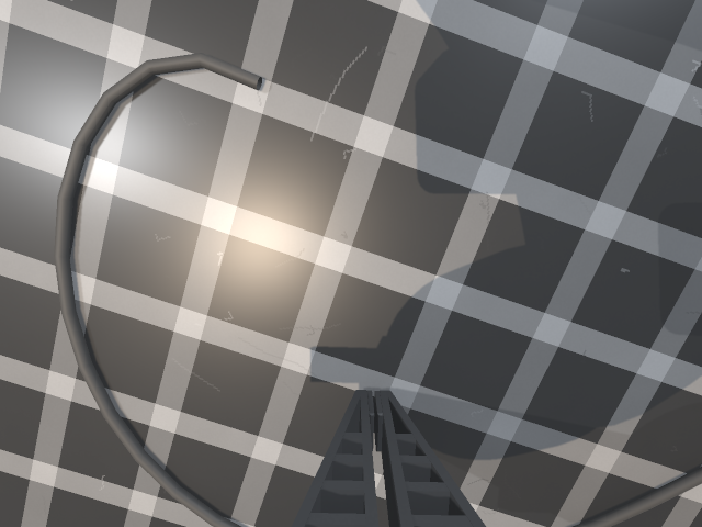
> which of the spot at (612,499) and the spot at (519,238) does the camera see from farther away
The spot at (612,499).
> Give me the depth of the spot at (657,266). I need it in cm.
13.1 cm.
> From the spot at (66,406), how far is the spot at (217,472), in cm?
7.1 cm.
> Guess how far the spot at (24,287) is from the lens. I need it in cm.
13.8 cm.
